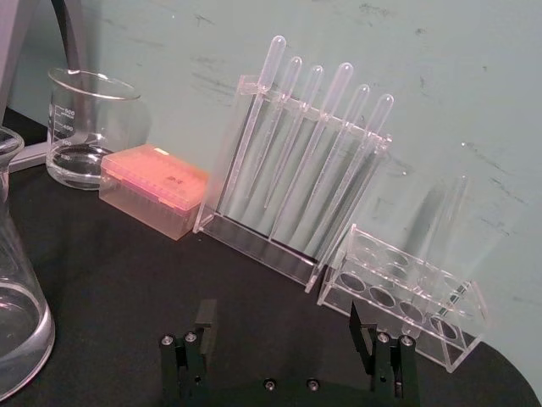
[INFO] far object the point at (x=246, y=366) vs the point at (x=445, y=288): point at (x=445, y=288)
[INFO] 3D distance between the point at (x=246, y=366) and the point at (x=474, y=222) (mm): 288
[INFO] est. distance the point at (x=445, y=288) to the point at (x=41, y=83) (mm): 605
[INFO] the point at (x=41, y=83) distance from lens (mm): 472
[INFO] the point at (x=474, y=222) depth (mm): 368
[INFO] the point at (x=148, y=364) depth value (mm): 241
